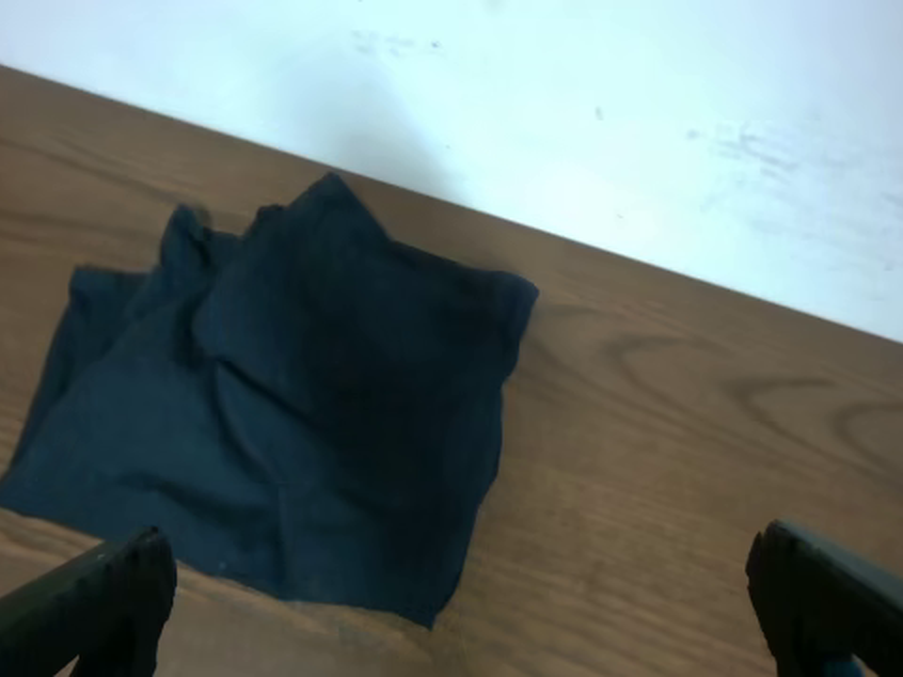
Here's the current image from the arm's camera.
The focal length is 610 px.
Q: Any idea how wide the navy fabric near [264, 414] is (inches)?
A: roughly 12.4 inches
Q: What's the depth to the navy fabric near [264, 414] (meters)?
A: roughly 0.379 meters
